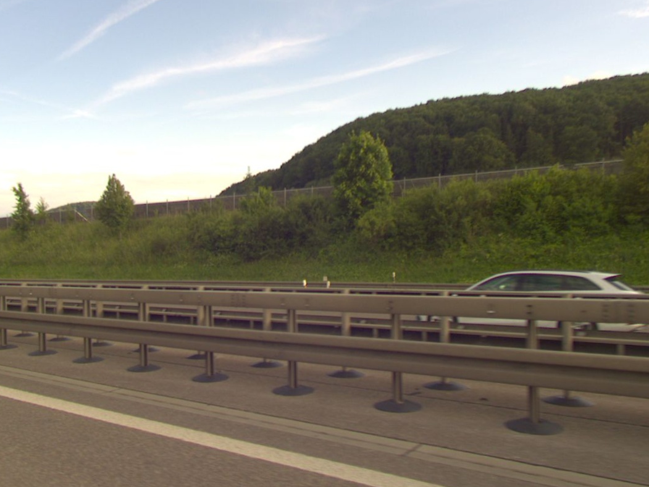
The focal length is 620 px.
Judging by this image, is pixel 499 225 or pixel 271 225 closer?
pixel 499 225

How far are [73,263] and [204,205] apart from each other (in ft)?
44.4

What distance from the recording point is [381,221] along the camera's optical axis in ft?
135

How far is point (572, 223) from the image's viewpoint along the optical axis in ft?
123

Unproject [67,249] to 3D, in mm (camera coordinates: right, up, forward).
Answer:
(-24435, -580, 55943)

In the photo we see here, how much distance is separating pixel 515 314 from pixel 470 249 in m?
34.5

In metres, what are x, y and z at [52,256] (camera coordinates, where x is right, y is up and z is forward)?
(-26.03, -1.12, 55.95)

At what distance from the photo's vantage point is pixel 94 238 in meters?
56.4

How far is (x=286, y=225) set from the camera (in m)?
44.8

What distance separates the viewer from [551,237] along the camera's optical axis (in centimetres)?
3748

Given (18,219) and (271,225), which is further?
(18,219)

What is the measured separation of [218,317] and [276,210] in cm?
3715

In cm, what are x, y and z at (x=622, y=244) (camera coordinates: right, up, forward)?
(1589, -10, 3622)

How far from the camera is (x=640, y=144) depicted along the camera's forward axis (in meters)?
36.7

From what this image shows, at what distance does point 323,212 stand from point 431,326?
36.5 m

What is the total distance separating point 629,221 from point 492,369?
34481mm

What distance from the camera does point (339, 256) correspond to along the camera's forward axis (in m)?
42.4

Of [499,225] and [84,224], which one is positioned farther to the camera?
[84,224]

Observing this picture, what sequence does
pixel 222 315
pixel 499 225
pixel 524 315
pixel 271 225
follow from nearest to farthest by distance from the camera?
1. pixel 524 315
2. pixel 222 315
3. pixel 499 225
4. pixel 271 225

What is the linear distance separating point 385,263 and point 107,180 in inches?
1107

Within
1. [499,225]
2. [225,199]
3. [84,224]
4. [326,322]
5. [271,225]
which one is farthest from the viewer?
[84,224]

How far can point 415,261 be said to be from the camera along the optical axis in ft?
131

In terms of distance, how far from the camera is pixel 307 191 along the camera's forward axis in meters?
51.8
